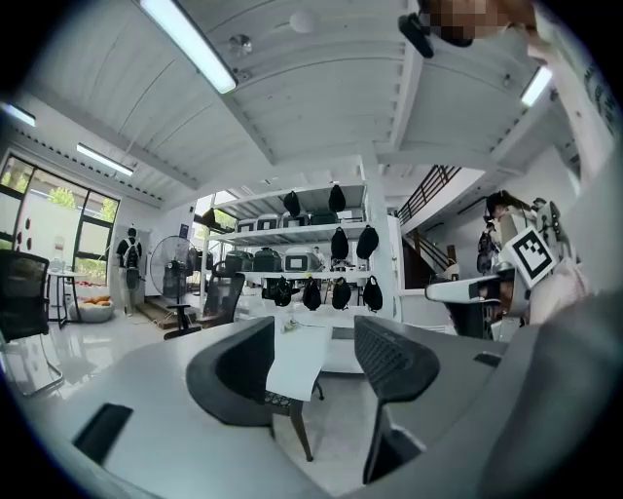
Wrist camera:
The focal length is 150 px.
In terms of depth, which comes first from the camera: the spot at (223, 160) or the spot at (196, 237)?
The spot at (223, 160)
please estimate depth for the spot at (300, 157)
2.13 metres
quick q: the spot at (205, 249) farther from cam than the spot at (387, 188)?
Nope
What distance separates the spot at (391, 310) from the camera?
1.12 metres
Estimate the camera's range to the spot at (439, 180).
3.37 metres
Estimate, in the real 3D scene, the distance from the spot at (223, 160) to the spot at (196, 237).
3.71 metres
